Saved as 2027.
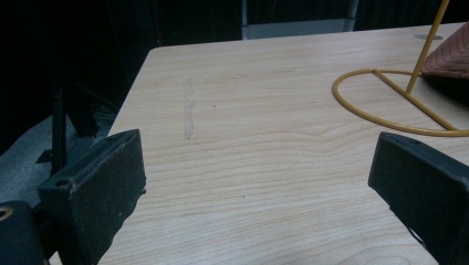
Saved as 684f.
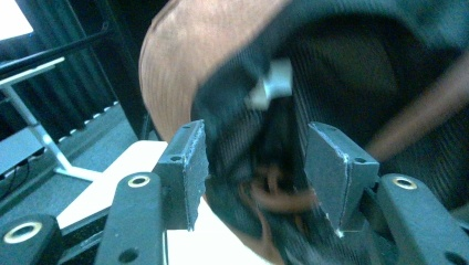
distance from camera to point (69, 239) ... 0.06m.
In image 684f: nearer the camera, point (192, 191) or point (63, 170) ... Point (192, 191).
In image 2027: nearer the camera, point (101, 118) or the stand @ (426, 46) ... The stand @ (426, 46).
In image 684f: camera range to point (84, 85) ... 2.12m.
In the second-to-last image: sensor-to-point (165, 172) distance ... 0.20m.
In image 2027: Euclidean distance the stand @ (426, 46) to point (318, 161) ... 0.18m.
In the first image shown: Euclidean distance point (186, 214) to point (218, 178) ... 0.04m.
